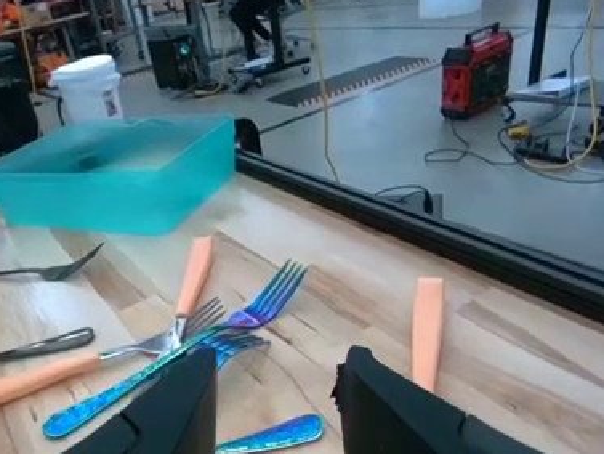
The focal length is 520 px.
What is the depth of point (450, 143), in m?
3.059
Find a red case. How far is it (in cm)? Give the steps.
Position in the image: (475, 71)
Edges: (475, 115), (478, 28)
Apparent size = √((478 − 475)² + (115 − 28)²) = 87 px
Actual size ≈ 53.1 cm
Distance = focal length × actual size ÷ apparent size = 520 × 53.1 ÷ 87 = 317.4 cm
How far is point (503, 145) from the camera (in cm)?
290.0
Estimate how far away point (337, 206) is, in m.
0.494
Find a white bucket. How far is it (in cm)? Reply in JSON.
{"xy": [90, 85], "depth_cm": 357.8}
